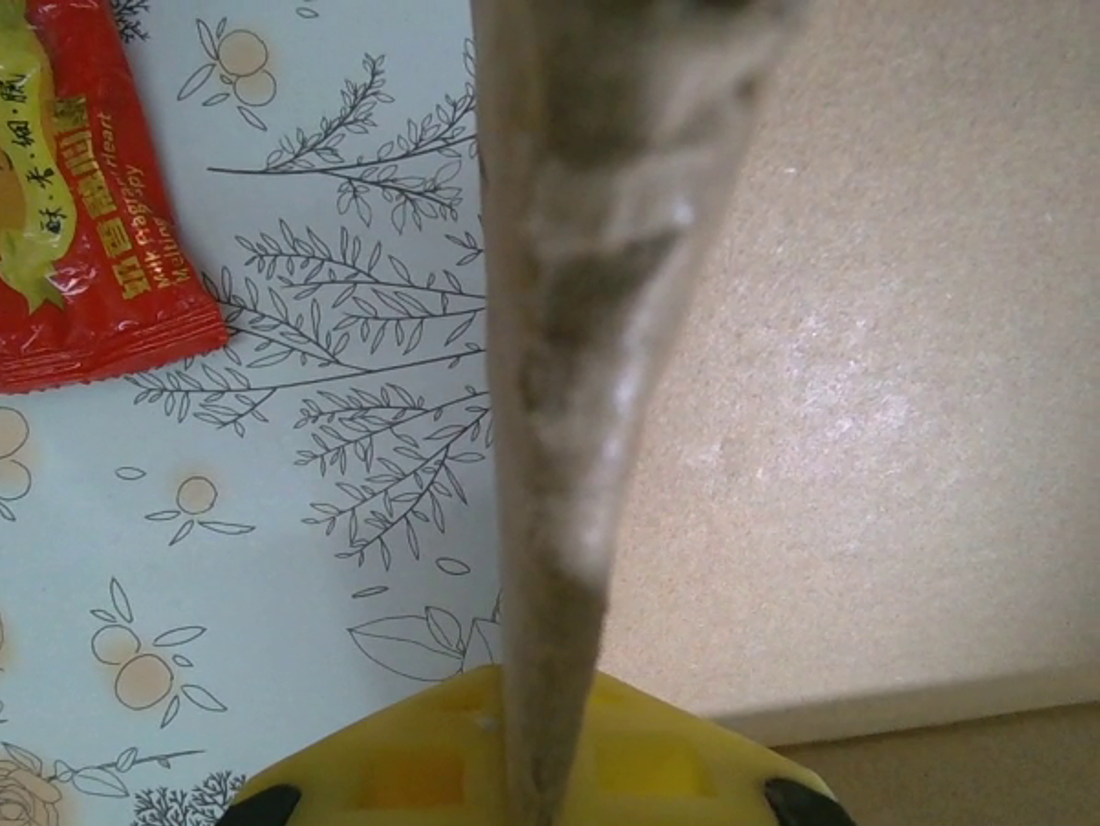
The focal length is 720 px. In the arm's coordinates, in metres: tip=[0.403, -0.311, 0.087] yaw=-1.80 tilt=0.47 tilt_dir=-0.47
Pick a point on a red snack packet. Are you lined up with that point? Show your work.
Red snack packet: pixel (39, 202)
Spot straight below the gripper: (497, 596)
Offset right in the image ≈ -0.089 m
Offset up in the image ≈ 0.083 m
Image right, in the arm's axes = (cos(yaw), sin(yaw)) = (cos(-1.80), sin(-1.80)) = (-0.227, -0.974)
Image up, in the arm's axes = (-sin(yaw), cos(yaw)) = (0.974, -0.227)
Move = offset right · image right + offset up · image up = -0.089 · (-0.227, -0.974) + 0.083 · (0.974, -0.227) = (0.101, 0.068) m
New position = tip + move = (0.403, -0.311) + (0.101, 0.068) = (0.504, -0.243) m
Distance to move = √(0.101² + 0.068²) = 0.122 m
Lined up (within 0.02 m)? 0.122 ≥ 0.02, so no
